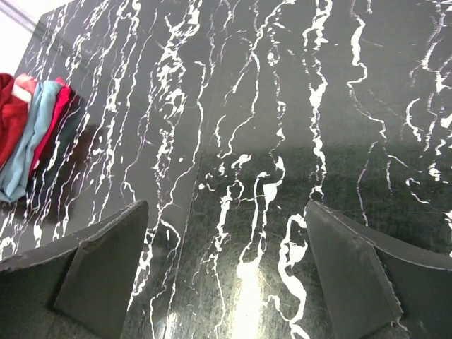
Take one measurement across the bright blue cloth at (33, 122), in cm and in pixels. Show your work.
Real span ≈ 21.3 cm
Opposite edges: (6, 200), (49, 81)
Apparent span = sqrt((49 - 6)^2 + (200 - 81)^2) = 127 px
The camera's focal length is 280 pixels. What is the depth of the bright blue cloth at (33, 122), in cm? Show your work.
Depth = focal length * real span / apparent span = 280 * 21.3 / 127 = 47.0 cm
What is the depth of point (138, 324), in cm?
28.5
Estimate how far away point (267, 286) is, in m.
0.240
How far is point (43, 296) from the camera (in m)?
0.066
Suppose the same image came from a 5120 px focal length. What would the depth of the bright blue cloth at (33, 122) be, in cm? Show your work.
Depth = focal length * real span / apparent span = 5120 * 21.3 / 127 = 858.7 cm
